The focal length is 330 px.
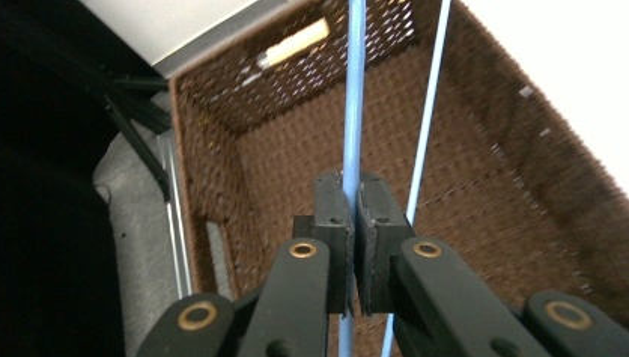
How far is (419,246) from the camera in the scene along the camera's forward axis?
0.07m

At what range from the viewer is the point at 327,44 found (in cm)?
34.8

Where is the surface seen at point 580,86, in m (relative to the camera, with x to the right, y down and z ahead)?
(0.248, -0.086, 0.303)

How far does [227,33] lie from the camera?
1.42m

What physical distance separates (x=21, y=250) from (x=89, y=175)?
394 millimetres

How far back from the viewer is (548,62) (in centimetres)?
32.2

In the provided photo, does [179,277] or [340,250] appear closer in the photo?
[340,250]

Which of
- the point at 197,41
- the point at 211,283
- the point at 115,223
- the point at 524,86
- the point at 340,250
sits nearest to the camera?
the point at 340,250

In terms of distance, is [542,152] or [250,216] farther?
[250,216]

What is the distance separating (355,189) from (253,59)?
0.922 ft

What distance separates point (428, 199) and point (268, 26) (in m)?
0.23

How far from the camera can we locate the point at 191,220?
0.25 metres

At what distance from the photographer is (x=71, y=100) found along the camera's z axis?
1036 mm

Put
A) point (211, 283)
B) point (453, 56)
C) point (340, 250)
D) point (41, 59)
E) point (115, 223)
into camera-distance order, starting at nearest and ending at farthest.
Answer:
point (340, 250) → point (211, 283) → point (453, 56) → point (41, 59) → point (115, 223)

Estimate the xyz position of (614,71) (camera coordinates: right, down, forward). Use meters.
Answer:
(0.274, -0.098, 0.298)

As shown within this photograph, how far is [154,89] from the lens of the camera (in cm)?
125.2

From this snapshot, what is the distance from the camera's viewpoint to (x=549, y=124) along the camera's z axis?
201mm

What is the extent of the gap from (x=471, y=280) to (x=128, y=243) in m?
1.20

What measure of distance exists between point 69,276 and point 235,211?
0.81 metres

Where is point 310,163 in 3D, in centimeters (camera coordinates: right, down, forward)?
(-0.4, -1.7, 36.9)

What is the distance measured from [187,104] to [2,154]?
861mm

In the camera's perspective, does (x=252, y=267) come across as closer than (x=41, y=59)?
Yes

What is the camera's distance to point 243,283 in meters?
0.28
